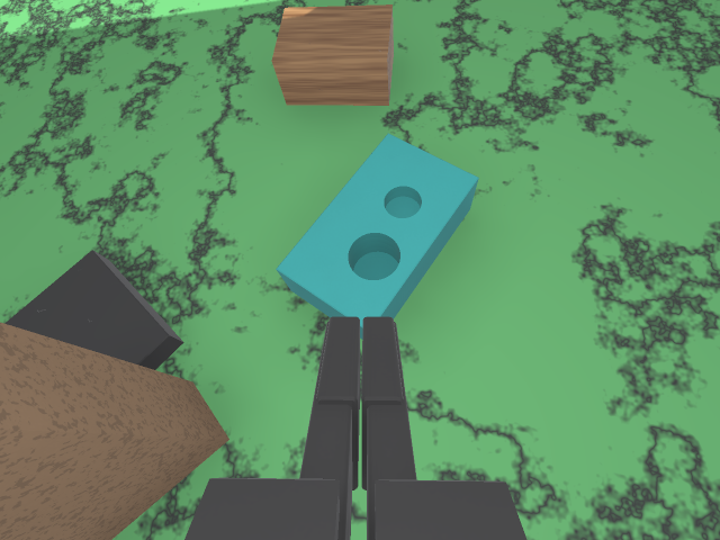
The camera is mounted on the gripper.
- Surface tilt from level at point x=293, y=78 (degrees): 90
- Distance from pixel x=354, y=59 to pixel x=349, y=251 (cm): 11
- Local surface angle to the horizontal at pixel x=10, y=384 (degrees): 90
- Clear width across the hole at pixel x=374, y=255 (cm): 2
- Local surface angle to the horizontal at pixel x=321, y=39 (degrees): 0
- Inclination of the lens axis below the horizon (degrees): 66
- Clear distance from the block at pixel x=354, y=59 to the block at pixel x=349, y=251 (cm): 4
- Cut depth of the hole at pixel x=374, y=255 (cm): 2
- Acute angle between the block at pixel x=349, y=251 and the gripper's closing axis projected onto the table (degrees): 55
